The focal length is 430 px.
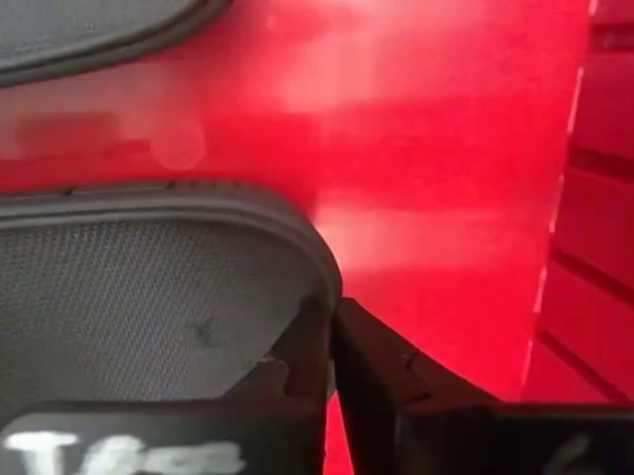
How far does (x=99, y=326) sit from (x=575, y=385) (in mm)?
146

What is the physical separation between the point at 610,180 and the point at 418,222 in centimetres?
5.3

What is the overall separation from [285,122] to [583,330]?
10.9 centimetres

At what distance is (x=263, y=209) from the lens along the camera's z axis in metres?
0.107

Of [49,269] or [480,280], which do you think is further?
[480,280]

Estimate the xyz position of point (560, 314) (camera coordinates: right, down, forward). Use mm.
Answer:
(78, 25, 142)

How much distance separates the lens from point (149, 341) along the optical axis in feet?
0.374

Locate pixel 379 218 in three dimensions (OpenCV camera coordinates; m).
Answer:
(0.018, -0.006, 0.127)

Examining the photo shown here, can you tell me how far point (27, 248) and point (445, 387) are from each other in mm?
98

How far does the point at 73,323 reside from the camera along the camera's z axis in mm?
109

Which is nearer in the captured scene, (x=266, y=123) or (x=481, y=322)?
(x=266, y=123)

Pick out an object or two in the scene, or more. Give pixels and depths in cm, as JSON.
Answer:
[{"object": "bin floor", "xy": [420, 147], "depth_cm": 12.3}]

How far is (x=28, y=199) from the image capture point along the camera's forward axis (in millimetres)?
96

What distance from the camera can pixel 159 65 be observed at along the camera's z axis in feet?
0.323

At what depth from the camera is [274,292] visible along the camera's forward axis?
0.116 metres

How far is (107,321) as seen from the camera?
110mm

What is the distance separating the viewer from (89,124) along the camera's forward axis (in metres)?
0.100
